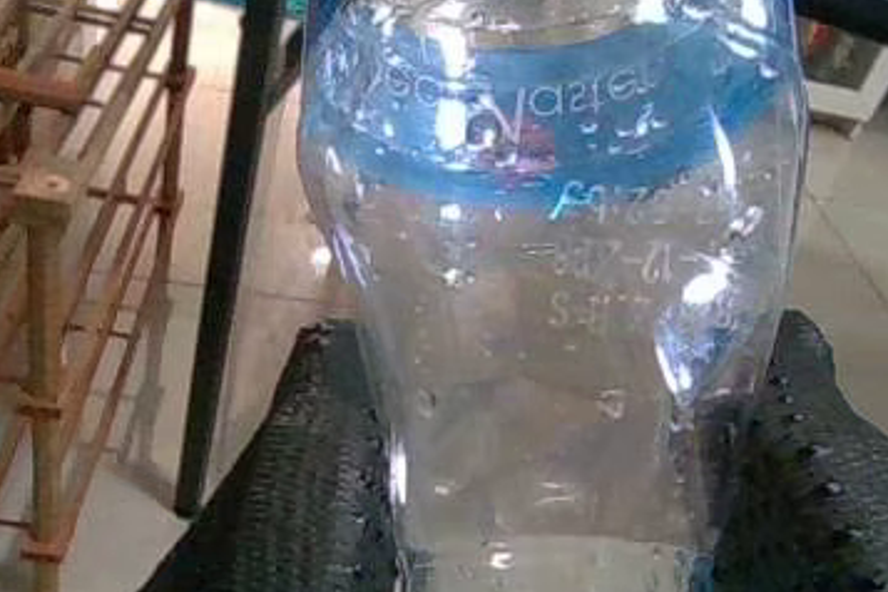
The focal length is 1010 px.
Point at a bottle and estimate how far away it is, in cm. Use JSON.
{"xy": [555, 128], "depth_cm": 8.4}
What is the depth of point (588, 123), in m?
0.084
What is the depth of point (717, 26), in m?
0.086
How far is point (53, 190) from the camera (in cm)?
63.2
